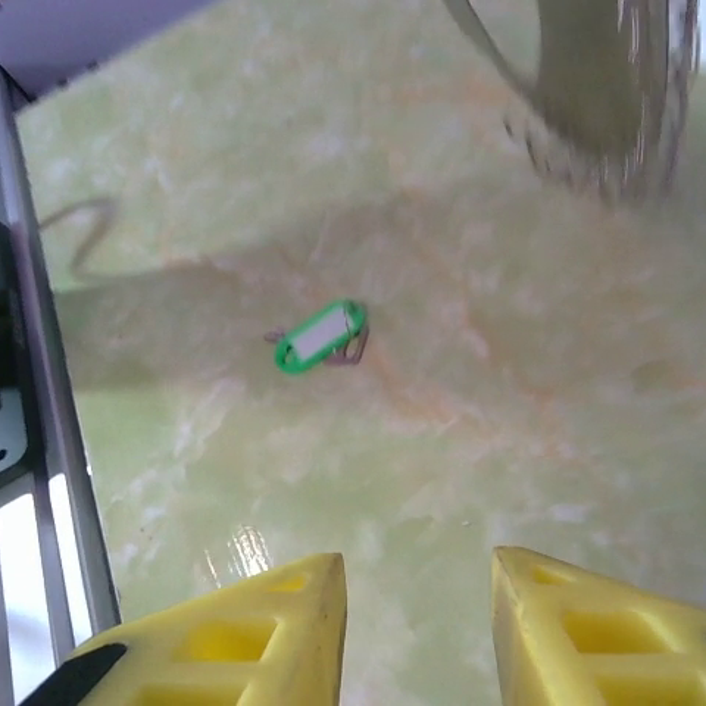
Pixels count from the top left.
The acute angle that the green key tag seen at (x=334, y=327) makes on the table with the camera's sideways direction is 29 deg.
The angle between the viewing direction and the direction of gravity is 34 deg.
